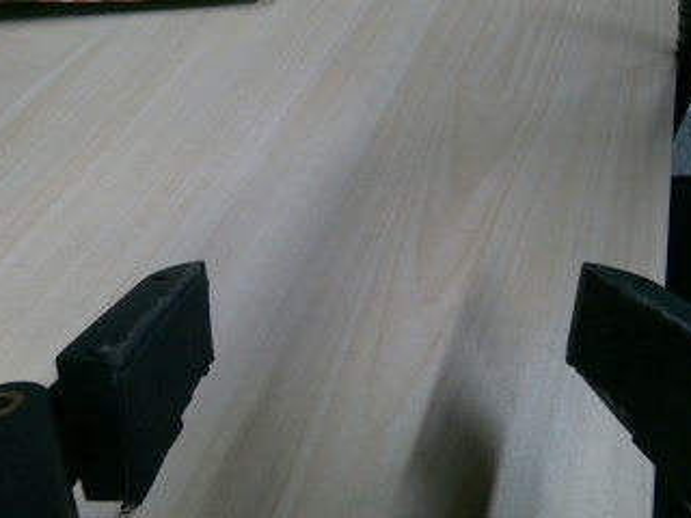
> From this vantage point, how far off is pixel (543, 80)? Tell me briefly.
From where the picture was taken, pixel (543, 80) is about 0.187 m away.
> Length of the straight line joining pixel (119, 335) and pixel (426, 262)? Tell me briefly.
A string stretched from pixel (119, 335) to pixel (426, 262) would measure 0.095 m.
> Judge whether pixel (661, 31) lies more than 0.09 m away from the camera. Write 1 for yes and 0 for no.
1
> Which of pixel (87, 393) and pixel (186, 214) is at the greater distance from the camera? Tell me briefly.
Out of pixel (87, 393) and pixel (186, 214), the one further from the camera is pixel (186, 214).
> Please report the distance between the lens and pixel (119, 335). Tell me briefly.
Along the camera's viewing axis, pixel (119, 335) is 0.067 m out.
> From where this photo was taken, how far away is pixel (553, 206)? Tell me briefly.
In this image, the depth of pixel (553, 206) is roughly 0.156 m.
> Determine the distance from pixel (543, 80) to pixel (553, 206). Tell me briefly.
The direct distance between pixel (543, 80) and pixel (553, 206) works out to 0.063 m.
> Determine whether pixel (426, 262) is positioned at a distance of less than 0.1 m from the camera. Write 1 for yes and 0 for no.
0
